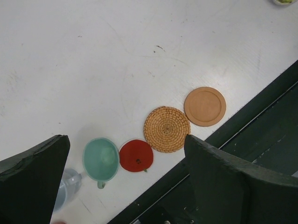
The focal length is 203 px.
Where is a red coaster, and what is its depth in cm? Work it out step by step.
Pixel: (136, 155)
Endpoints: (119, 155), (153, 155)
Span in pixels = 153 − 119 = 34 px
Actual span ≈ 8.3 cm
Distance from the camera = focal length × actual span ÷ span in pixels = 203 × 8.3 ÷ 34 = 49.6 cm
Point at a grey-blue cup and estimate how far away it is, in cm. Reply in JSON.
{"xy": [66, 186], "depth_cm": 42.5}
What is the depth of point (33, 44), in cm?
57.0
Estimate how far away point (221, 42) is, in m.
0.463
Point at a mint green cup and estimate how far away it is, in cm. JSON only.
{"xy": [101, 158], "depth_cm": 50.1}
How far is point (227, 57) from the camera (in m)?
0.459
